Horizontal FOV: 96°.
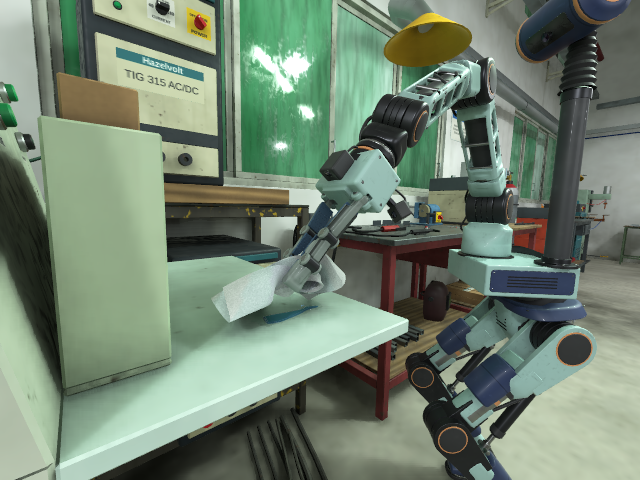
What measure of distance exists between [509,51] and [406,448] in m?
4.640

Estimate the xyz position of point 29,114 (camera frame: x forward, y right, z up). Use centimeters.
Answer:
(104.7, -105.3, 45.5)

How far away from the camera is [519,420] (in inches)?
54.24

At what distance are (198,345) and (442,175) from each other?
10.226 feet

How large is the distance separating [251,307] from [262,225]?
1.431m

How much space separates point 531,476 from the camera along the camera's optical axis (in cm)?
109.1

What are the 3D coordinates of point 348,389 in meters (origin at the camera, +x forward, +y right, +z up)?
(1.583, 0.156, -0.820)

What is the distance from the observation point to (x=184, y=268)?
24.96 inches

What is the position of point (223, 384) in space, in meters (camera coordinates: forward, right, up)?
(0.233, -0.078, -0.116)

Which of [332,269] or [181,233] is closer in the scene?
[332,269]

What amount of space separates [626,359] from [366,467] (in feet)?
6.840

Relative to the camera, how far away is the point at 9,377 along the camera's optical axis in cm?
14.3

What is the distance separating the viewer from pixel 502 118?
380.5 cm

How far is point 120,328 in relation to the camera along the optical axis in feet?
0.755

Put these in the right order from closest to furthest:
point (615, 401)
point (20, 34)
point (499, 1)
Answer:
point (20, 34) → point (615, 401) → point (499, 1)

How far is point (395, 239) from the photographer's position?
1247mm

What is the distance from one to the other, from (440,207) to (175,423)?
260.0cm

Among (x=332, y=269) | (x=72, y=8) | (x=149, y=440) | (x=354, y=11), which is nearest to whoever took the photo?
(x=149, y=440)

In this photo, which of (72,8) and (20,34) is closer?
(20,34)

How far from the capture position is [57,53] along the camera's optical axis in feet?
3.694

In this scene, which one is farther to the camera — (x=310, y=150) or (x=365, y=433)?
(x=310, y=150)

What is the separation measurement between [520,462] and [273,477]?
3.195ft

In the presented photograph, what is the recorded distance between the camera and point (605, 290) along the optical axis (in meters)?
3.640
